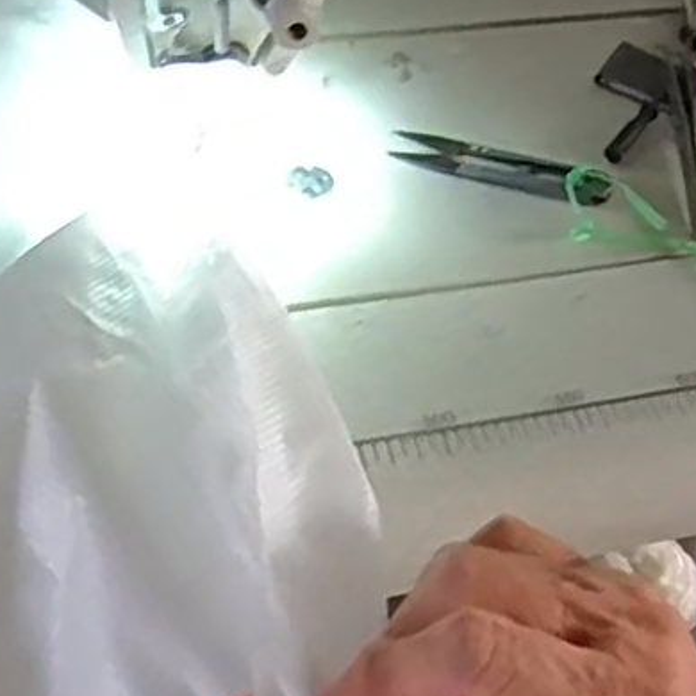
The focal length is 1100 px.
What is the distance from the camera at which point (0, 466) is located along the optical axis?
1.032ft

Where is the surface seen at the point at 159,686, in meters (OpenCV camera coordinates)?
(-0.044, 0.080, 0.276)

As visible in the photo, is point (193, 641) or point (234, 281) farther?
point (234, 281)

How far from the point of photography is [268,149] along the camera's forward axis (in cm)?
48.5

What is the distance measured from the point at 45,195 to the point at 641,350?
240 millimetres

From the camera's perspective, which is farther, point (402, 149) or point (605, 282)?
point (402, 149)

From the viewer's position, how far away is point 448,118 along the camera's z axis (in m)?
0.502

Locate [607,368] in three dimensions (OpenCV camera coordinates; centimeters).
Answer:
(9.8, 0.8, 41.1)

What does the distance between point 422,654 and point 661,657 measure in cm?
5.1

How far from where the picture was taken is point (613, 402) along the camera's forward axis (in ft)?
1.314

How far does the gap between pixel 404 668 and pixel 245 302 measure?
6.22 inches

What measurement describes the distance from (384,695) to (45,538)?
116 millimetres

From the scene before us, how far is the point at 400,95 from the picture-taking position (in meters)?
0.508

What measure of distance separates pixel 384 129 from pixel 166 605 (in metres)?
0.271

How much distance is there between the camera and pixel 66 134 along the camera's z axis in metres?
0.452

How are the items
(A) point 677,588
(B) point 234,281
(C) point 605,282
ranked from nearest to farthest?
(B) point 234,281, (C) point 605,282, (A) point 677,588

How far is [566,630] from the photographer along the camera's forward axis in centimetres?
24.1

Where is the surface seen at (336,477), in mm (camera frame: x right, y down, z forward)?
(-3, 37, 319)

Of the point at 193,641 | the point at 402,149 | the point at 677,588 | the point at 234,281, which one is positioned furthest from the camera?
the point at 677,588

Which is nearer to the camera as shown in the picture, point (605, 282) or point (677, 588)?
point (605, 282)

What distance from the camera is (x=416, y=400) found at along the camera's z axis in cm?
40.1

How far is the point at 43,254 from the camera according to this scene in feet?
1.220

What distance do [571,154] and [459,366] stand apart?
134 mm
